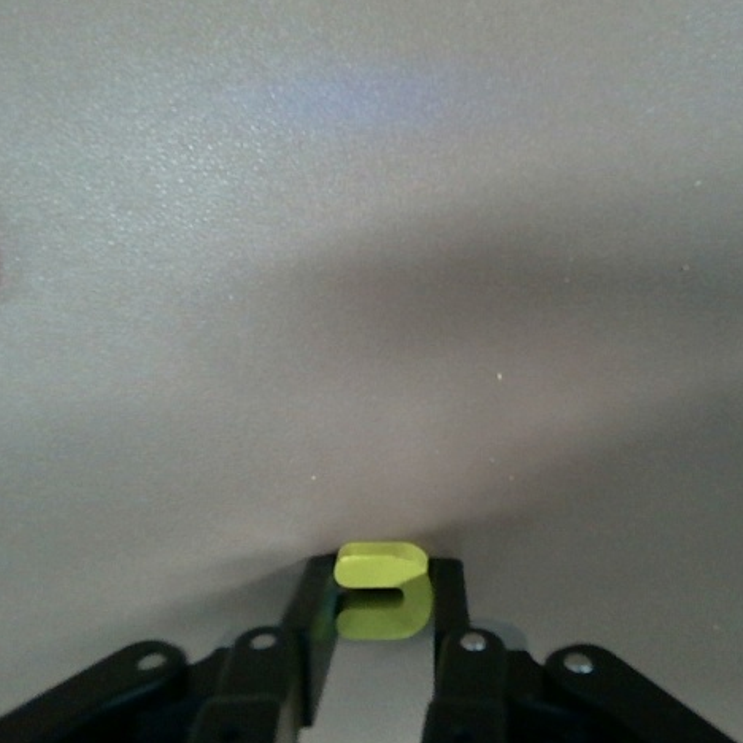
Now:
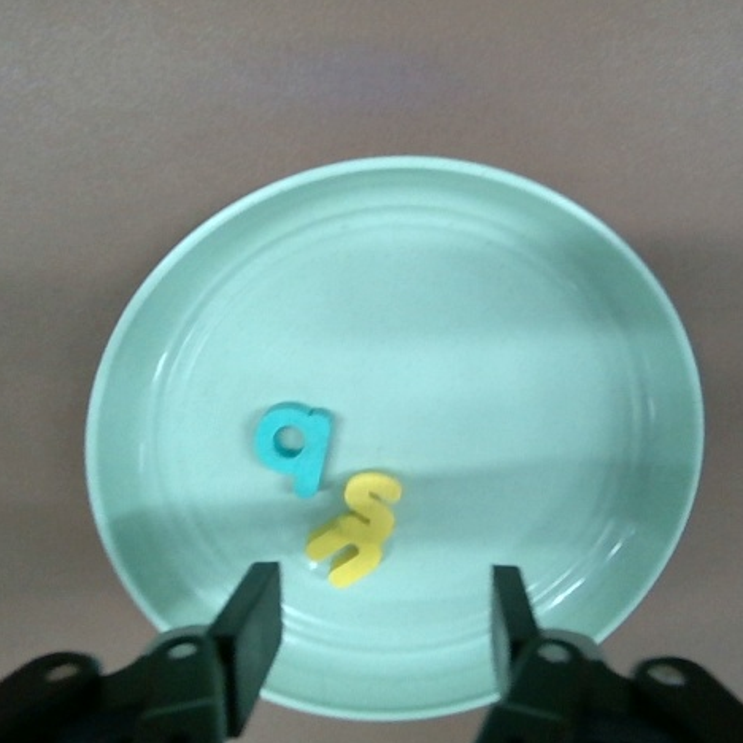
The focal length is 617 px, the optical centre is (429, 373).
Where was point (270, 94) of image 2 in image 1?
out of view
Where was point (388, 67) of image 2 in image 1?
out of view
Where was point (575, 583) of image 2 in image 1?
out of view
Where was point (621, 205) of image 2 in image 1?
out of view
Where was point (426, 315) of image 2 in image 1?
out of view
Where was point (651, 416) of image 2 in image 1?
out of view
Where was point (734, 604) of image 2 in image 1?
out of view
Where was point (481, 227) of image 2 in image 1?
out of view
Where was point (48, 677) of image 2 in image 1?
on the gripper
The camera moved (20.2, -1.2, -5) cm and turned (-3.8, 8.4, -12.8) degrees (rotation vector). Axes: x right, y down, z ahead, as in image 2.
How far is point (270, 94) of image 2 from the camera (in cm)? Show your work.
Match in image 1: out of view, so can't triangulate
Depth ≈ 18.7 cm
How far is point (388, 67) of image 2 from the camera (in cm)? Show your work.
Match in image 1: out of view, so can't triangulate
Depth ≈ 18.8 cm
